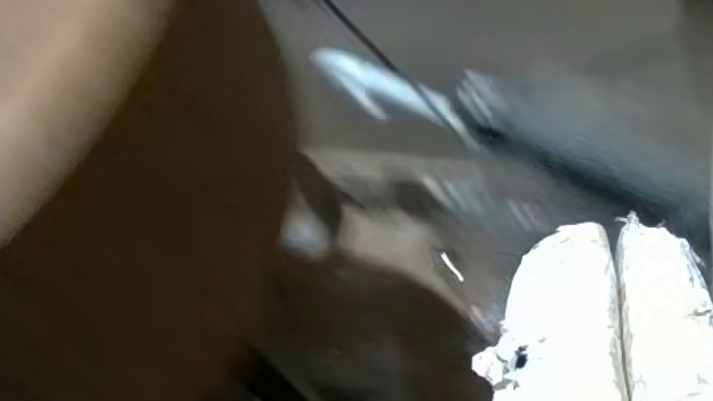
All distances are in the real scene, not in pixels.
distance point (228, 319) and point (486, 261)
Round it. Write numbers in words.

eighteen inches

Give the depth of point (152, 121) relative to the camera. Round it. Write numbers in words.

thirteen inches

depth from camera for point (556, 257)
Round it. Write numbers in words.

four inches

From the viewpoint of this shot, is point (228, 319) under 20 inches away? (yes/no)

yes

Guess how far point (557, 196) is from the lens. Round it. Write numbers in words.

thirty inches

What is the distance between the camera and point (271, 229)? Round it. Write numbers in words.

sixteen inches

